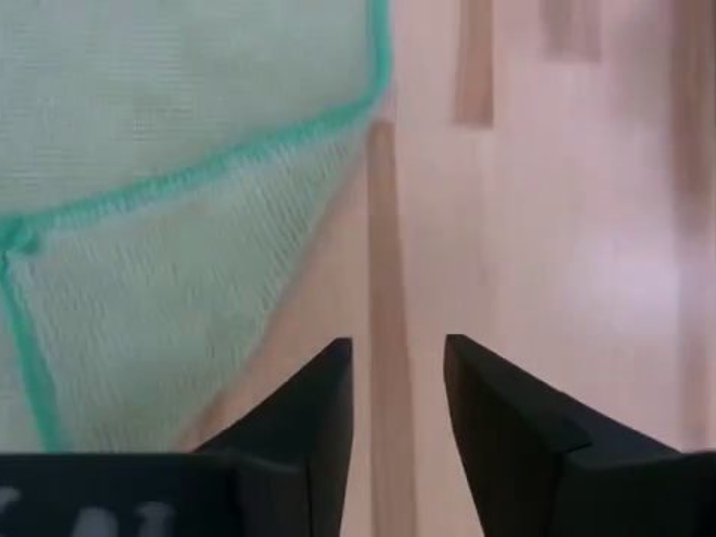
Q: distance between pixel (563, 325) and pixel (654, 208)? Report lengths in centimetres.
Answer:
Roughly 5.8 cm in a straight line.
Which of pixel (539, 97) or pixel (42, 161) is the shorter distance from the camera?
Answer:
Should be pixel (42, 161).
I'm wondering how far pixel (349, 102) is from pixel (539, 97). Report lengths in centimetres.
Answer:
Roughly 6.8 cm in a straight line.
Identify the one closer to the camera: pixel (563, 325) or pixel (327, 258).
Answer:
It's pixel (327, 258).
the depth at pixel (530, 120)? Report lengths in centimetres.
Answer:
That's 16.5 cm.
